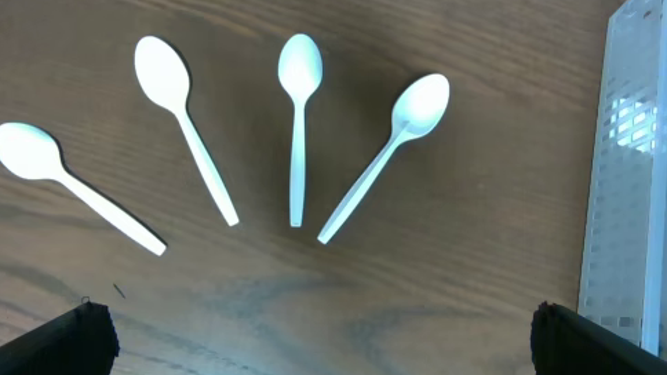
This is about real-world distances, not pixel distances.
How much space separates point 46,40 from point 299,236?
269mm

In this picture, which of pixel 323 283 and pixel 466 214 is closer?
pixel 323 283

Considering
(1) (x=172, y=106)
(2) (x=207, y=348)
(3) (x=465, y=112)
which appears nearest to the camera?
(2) (x=207, y=348)

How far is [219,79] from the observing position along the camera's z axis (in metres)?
0.368

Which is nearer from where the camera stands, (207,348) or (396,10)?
(207,348)

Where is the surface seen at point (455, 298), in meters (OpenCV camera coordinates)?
(0.092, 0.084, 0.346)

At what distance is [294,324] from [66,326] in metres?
0.263

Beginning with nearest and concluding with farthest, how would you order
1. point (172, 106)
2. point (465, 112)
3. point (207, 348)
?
point (207, 348) < point (172, 106) < point (465, 112)

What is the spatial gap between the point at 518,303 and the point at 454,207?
0.286 ft

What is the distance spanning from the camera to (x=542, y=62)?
1.318 ft

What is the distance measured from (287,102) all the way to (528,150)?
206mm

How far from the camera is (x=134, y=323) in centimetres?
31.9

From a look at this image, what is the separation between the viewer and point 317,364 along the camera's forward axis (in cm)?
32.6

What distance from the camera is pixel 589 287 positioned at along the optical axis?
0.348m

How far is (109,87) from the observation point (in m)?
0.357

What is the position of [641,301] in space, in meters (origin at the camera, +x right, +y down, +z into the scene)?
(0.187, 0.069, 0.278)

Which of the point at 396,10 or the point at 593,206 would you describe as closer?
the point at 593,206

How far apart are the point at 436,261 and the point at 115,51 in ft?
1.029

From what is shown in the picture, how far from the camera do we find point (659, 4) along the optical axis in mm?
337

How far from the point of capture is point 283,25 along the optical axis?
38.5 centimetres

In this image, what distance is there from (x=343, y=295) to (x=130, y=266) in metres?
0.160

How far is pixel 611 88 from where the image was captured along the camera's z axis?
0.383 metres

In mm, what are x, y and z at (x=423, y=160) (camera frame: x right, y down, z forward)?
(73, -22, 369)
